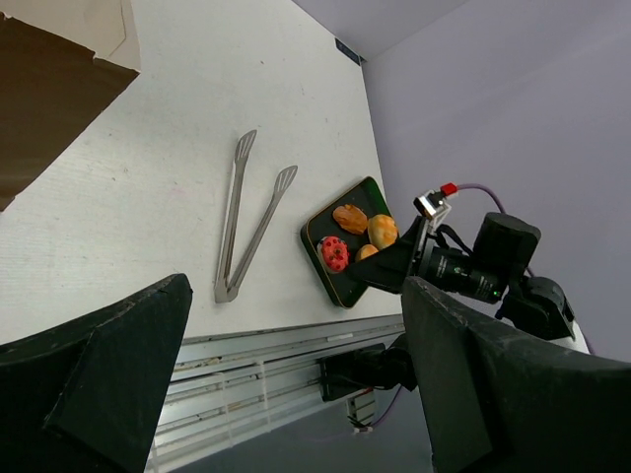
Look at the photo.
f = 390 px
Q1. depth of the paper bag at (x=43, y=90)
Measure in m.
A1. The paper bag at (x=43, y=90) sits about 0.195 m away.

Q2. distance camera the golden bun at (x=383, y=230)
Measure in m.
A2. It's 0.824 m away.

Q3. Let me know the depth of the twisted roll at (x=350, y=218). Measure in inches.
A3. Around 30.6 in.

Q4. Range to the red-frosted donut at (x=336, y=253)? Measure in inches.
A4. 27.6 in from the camera.

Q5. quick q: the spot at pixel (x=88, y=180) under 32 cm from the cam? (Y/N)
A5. N.

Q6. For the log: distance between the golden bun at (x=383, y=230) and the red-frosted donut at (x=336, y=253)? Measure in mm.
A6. Just about 170 mm.

